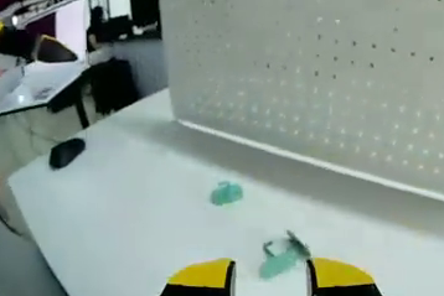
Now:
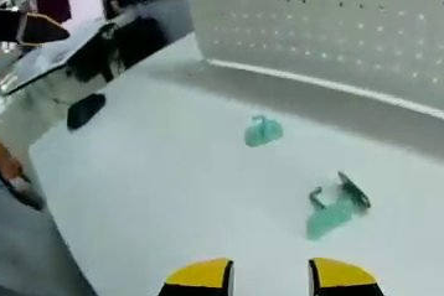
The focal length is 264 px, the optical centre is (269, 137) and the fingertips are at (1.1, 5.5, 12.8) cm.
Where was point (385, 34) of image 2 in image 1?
[336, 113]
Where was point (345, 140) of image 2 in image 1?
[295, 204]
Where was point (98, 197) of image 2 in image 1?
[82, 235]
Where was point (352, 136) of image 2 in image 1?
[302, 201]
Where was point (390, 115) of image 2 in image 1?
[335, 182]
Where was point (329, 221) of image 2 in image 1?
[277, 266]
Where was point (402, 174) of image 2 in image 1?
[340, 231]
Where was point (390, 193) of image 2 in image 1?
[330, 247]
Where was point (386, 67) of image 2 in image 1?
[335, 141]
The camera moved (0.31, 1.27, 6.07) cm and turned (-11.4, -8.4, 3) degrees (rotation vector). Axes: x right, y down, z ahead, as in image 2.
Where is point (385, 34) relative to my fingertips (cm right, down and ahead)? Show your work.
Same point in image 1: (336, 113)
Lens distortion: too large to triangulate
Depth by eye ≈ 27.8 cm
Right of the camera ≈ 13.9 cm
Down from the camera ≈ -12.6 cm
From the fingertips = (right, down, depth) - fingertips = (13.9, -12.6, 27.8) - (1.1, 5.5, 12.8) = (12.8, -18.1, 15.0) cm
Would the fingertips close on that exact spot? no
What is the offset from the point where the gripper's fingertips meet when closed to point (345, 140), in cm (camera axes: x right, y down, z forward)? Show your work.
Same point in image 1: (295, 204)
Lens distortion: small
Corrected for the turn = (295, 204) rotated by (11.4, 8.4, -3) degrees = (336, 149)
Parallax in x = 336 - 345 = -9 px, too small to triangulate
Depth by eye ≈ 28.9 cm
Right of the camera ≈ 8.5 cm
Down from the camera ≈ 0.3 cm
From the fingertips = (right, down, depth) - fingertips = (8.5, 0.3, 28.9) - (1.1, 5.5, 12.8) = (7.4, -5.2, 16.1) cm
Would the fingertips close on that exact spot? no
